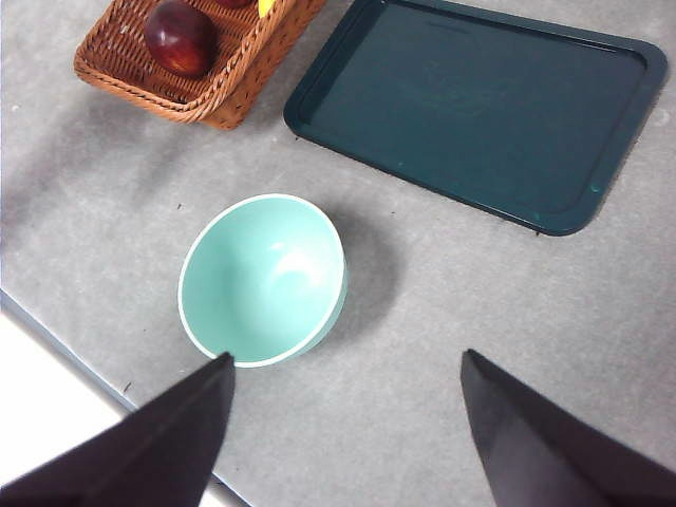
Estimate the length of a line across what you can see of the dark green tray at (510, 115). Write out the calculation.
Physical size ≈ 26.6 cm
Opposite edges: (331, 37), (626, 149)
Size in pixels = √((626 - 331)² + (149 - 37)²) = 316 px
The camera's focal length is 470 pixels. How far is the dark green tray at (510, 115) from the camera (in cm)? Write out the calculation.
Distance from the camera = focal length × physical size / size in pixels = 470 × 26.6 / 316 = 39.6 cm
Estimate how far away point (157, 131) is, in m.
0.473
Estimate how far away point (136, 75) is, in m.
0.482
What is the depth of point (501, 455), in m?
0.098
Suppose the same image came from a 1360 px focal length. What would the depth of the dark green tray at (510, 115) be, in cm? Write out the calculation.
Distance from the camera = focal length × physical size / size in pixels = 1360 × 26.6 / 316 = 114.5 cm
